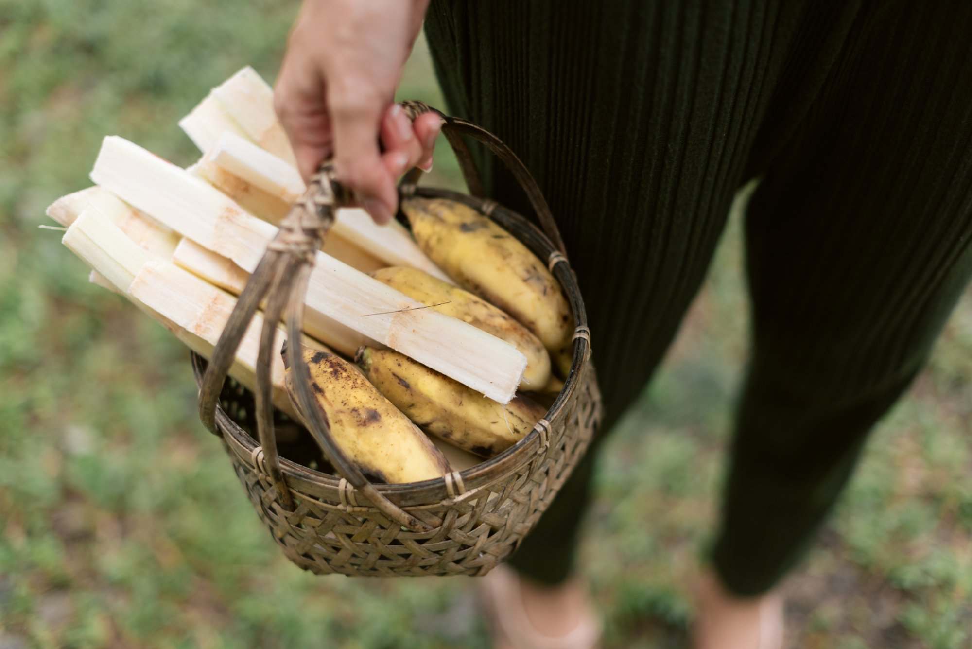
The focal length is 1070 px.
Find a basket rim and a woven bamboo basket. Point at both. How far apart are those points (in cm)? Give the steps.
Basket rim: at (480, 468), depth ≈ 54.5 cm
Woven bamboo basket: at (344, 495), depth ≈ 54.4 cm
Offset in the image plane ≈ 7.1 cm
Depth offset = 54.5 − 54.4 = 0.1 cm
Straight-line distance = √(offset in the image plane² + depth offset²) = √(7.1² + 0.1²) = 7.1 cm
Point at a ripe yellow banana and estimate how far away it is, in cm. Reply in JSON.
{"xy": [448, 403], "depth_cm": 60.5}
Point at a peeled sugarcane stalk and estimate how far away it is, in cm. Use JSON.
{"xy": [324, 280], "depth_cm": 63.5}
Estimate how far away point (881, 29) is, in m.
0.555
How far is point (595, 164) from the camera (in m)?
0.584
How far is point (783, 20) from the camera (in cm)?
53.3
